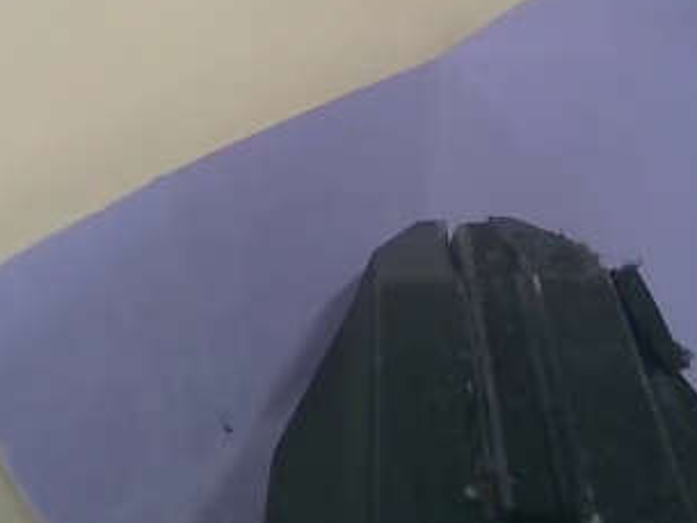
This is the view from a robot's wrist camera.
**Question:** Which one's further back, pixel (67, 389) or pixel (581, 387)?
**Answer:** Pixel (67, 389)

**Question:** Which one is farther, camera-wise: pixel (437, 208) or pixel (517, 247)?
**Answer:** Pixel (437, 208)

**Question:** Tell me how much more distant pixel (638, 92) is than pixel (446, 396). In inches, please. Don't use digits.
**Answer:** Two inches

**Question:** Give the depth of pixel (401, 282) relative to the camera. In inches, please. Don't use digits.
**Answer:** Three inches

